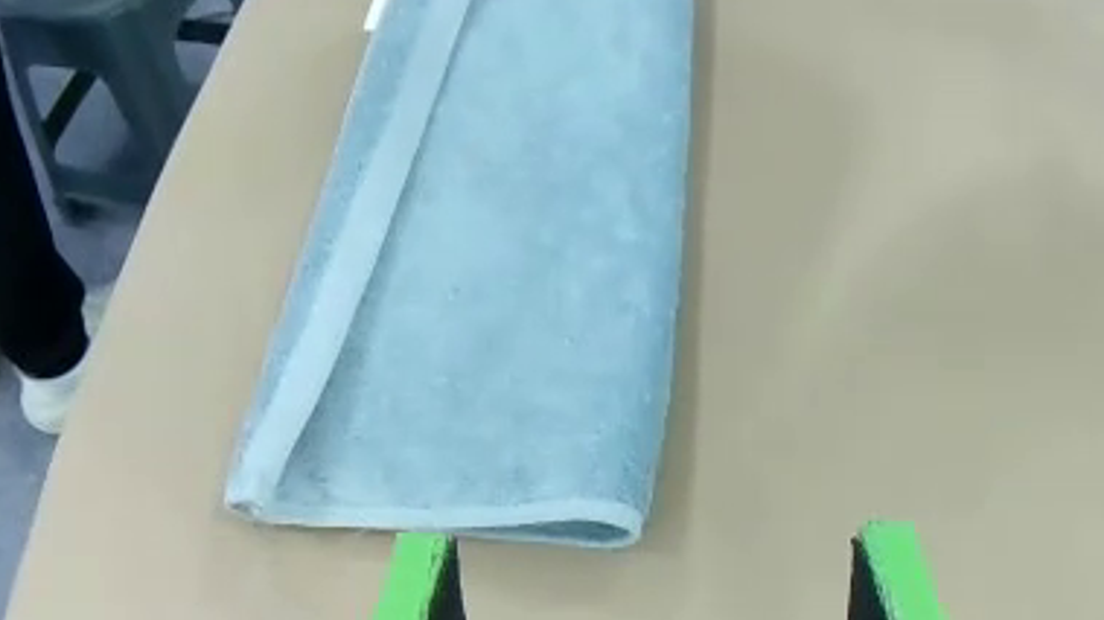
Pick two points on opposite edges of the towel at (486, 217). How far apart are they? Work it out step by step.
True size ≈ 15.7 cm
Edges: (322, 197), (681, 241)
Size in the image = sqrt((681 - 322)^2 + (241 - 197)^2) = 362 px
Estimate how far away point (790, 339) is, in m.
0.42
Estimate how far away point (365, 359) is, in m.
0.40
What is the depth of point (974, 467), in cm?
39.4
